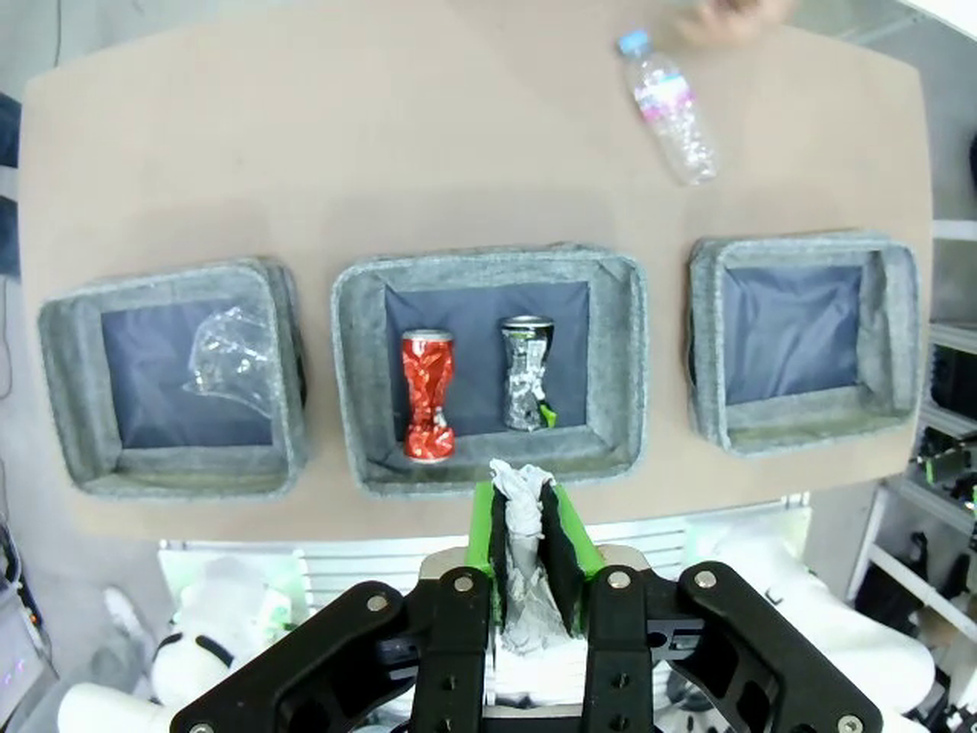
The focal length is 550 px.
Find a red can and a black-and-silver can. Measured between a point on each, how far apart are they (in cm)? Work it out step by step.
Red can: at (429, 350), depth ≈ 51.5 cm
Black-and-silver can: at (527, 335), depth ≈ 51.9 cm
Difference across the image ≈ 9.3 cm
Depth difference = 51.9 - 51.5 = 0.4 cm
Distance = sqrt(difference across the image^2 + depth difference^2) = sqrt(9.3^2 + 0.4^2) = 9.3 cm
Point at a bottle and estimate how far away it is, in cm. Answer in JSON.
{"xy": [657, 83], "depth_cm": 48.2}
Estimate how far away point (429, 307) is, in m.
0.550
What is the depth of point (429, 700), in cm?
7.9
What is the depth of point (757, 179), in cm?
55.3
